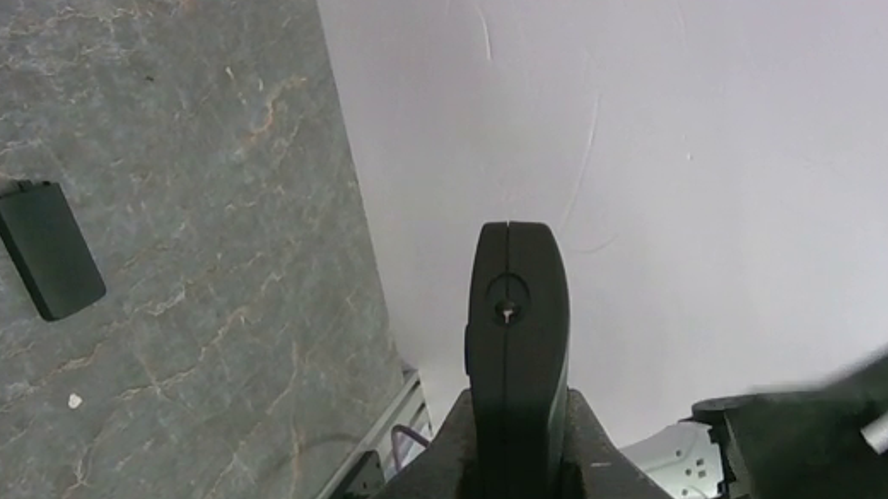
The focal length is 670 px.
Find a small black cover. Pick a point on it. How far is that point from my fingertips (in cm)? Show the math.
Where the fingertips would meet: at (524, 405), depth ≈ 14.9 cm
Small black cover: at (33, 217), depth ≈ 28.9 cm
Ahead = object depth - fingertip depth = 28.9 - 14.9 = 14.0 cm
Right of the fingertips ≈ -21.7 cm
Down from the fingertips ≈ -6.3 cm
Distance = √(ahead² + right² + down²) = √(14.0² + (-21.7)² + (-6.3)²) = 26.6 cm
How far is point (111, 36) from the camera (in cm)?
36.6
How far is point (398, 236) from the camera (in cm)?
78.2
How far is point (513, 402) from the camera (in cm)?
8.3
